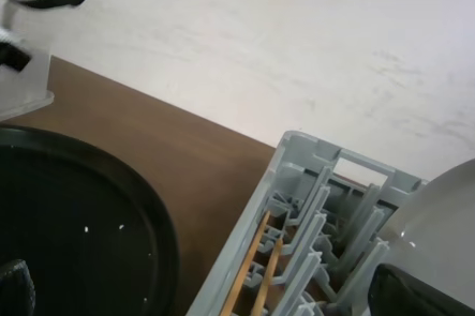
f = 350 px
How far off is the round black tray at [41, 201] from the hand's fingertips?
305 millimetres
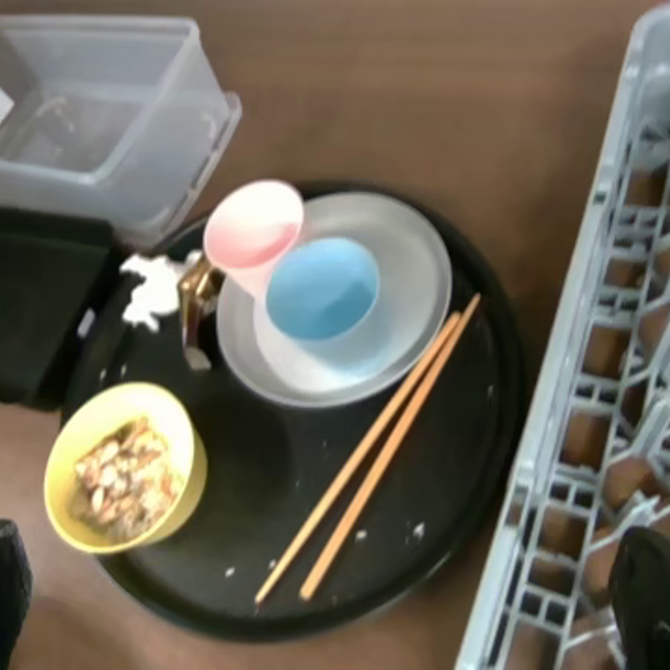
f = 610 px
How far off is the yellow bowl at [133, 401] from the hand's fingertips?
393 millimetres
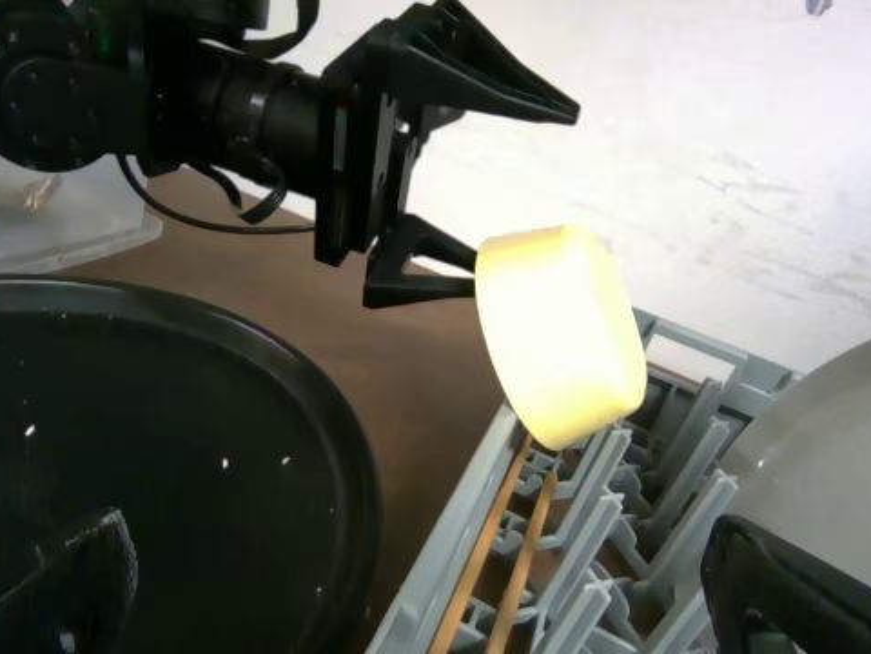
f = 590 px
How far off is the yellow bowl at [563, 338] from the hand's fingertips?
152 millimetres
